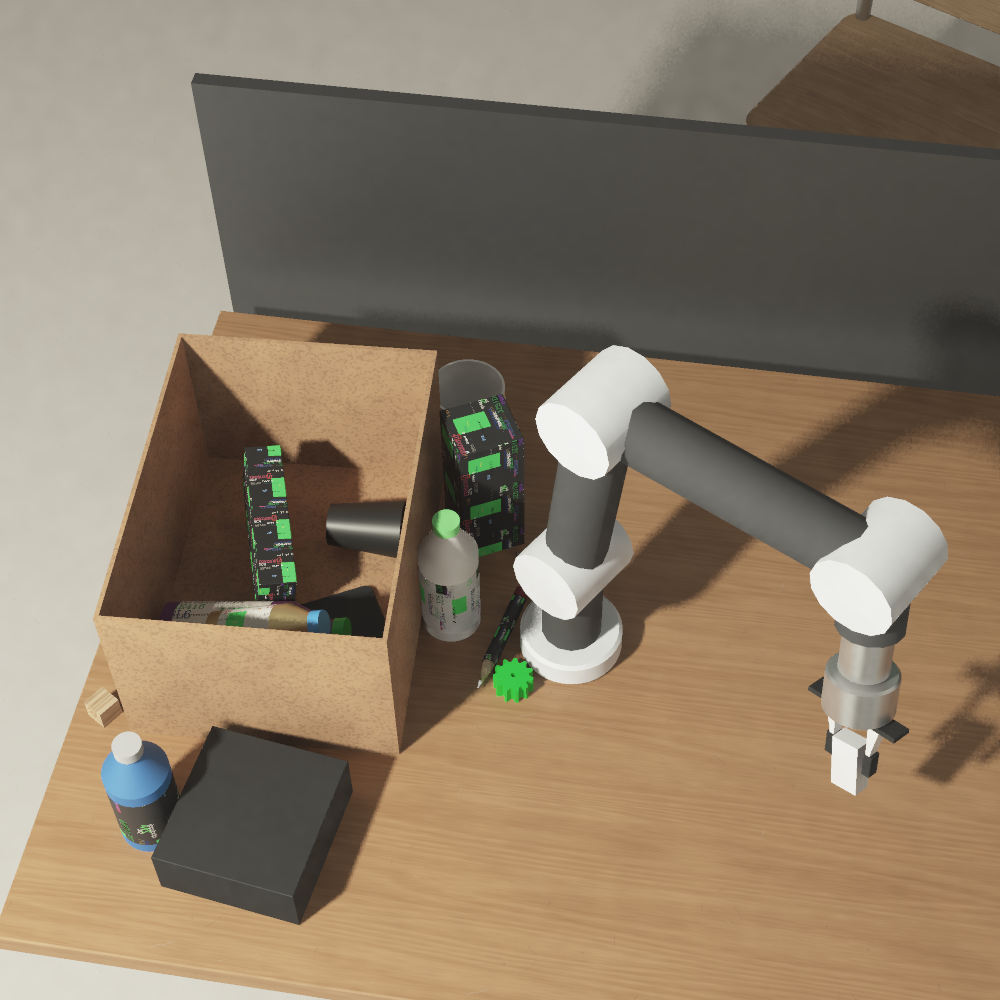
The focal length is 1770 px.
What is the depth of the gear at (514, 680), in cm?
195.2
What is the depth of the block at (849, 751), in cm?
185.7
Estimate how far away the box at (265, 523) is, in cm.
202.3
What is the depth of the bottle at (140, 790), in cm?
174.4
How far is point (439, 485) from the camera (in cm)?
213.5
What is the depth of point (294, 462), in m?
2.188
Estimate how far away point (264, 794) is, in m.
1.832
